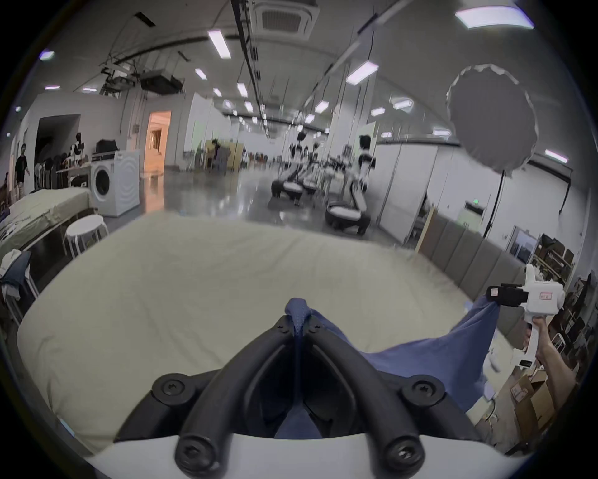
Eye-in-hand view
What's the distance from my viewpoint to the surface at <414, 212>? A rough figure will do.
256 cm
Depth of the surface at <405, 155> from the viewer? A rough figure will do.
278 cm
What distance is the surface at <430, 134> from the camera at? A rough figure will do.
580 cm
